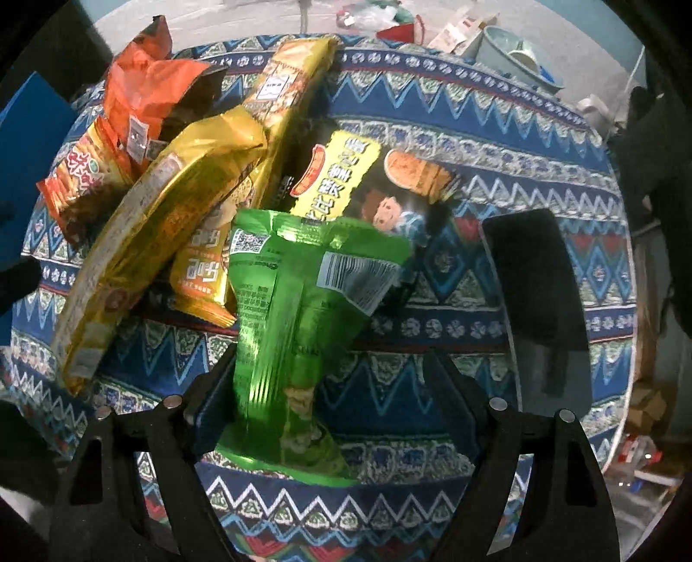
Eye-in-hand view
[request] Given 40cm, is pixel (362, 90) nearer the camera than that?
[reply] Yep.
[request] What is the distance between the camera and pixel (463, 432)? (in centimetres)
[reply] About 6.5cm.
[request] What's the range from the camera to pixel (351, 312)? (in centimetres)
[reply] About 9.2cm.
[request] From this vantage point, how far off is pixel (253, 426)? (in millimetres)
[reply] About 80mm.
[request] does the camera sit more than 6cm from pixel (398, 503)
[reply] Yep.
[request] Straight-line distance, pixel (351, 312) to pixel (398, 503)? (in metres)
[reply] About 0.118m.
